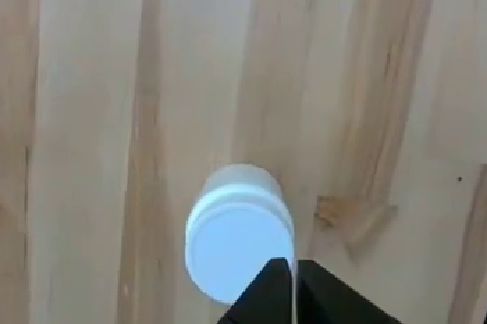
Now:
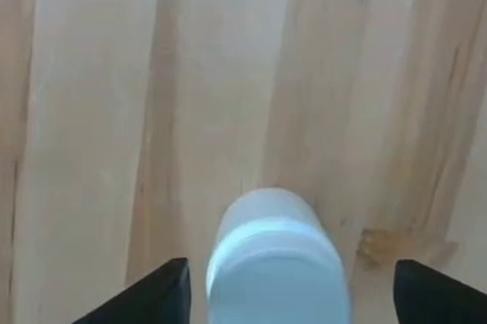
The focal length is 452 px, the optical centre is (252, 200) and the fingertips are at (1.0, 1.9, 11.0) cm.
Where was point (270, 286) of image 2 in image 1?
[233, 232]
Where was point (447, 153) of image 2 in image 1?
[386, 133]
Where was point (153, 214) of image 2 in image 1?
[143, 187]
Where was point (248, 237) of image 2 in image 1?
[218, 196]
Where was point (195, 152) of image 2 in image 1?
[177, 135]
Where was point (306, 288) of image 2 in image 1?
[260, 233]
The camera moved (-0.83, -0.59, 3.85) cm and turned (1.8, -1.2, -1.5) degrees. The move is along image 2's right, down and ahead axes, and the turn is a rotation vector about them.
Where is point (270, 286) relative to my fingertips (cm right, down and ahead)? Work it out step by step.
Match in image 1: (233, 232)
Lens distortion: small
Corrected for the turn = (233, 232) rotated by (-1.8, 1.2, 1.5) degrees = (241, 246)
Parallax in y = 246 - 286 = -40 px
Pixels from centre = 246 - 200 = 46 px
Depth = (focal length * move down - pixels from centre * move ahead) / parallax = (452 * (-0.59) - 46 * 3.85) / (-40) = (-266.68 - 177.1) / (-40) = -443.78 / (-40) = 11.1 cm
Right of the camera = (x - centre x) * depth / focal length = (270 - 252) * 11.1 / 452 = 0.4 cm
Down from the camera = (y - centre y) * depth / focal length = (286 - 200) * 11.1 / 452 = 2.1 cm
Offset = (right, down, depth) - fingertips = (0.4, 2.1, 11.1) - (1.0, 1.9, 11.0) = (-0.6, 0.2, 0.1) cm
Between the fingers? yes
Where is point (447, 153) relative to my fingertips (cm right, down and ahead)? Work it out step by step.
Match in image 1: (386, 133)
Lens distortion: small
Corrected for the turn = (386, 133) rotated by (-1.8, 1.2, 1.5) degrees = (397, 151)
Parallax in x = 397 - 447 = -50 px
Pixels from centre = 397 - 252 = 145 px
Depth = (focal length * move right - pixels from centre * move ahead) / parallax = (452 * (-0.83) - 145 * 3.85) / (-50) = (-375.16 - 558.25) / (-50) = -933.41 / (-50) = 18.7 cm
Right of the camera = (x - centre x) * depth / focal length = (447 - 252) * 18.7 / 452 = 8.1 cm
Down from the camera = (y - centre y) * depth / focal length = (153 - 200) * 18.7 / 452 = -1.9 cm
Offset = (right, down, depth) - fingertips = (8.1, -1.9, 18.7) - (1.0, 1.9, 11.0) = (7.1, -3.8, 7.7) cm
Between the fingers? no
